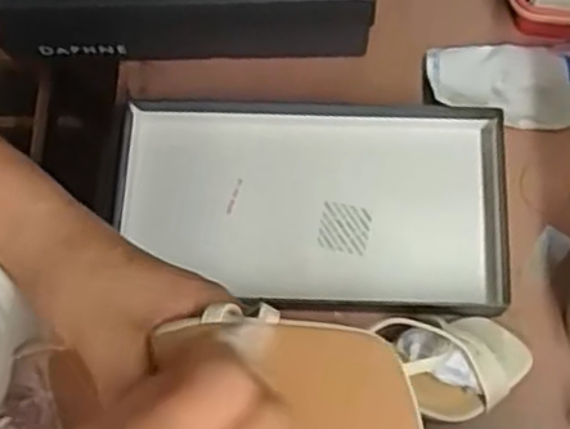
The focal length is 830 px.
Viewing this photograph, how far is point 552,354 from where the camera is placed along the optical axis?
0.619m

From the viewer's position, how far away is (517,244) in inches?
25.59

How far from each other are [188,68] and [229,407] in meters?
0.491

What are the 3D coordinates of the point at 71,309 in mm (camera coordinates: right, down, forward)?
(-89, 39, 350)

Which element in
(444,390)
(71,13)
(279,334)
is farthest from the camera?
(71,13)

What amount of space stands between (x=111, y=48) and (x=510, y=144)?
1.128 ft

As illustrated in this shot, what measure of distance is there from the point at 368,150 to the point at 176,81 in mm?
180

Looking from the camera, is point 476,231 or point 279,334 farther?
point 476,231

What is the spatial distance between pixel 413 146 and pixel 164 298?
37.7 cm

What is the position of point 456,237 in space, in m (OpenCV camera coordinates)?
(0.136, 0.018, 0.654)

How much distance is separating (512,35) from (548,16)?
0.053m

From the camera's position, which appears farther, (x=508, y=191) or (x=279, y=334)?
(x=508, y=191)

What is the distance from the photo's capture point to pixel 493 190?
2.177ft

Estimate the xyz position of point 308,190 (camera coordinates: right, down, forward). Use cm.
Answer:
(1.9, -2.0, 67.8)

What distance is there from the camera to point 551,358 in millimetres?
619

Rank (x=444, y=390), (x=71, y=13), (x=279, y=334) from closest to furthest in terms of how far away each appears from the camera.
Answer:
(x=279, y=334) → (x=444, y=390) → (x=71, y=13)

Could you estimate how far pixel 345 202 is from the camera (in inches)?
26.54

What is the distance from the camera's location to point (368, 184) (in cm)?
67.8

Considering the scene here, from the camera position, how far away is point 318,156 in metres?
0.689

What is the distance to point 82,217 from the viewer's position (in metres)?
0.378

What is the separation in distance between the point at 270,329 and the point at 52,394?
14.0cm

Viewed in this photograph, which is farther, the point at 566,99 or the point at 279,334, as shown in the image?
the point at 566,99

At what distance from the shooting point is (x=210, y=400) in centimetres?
27.9
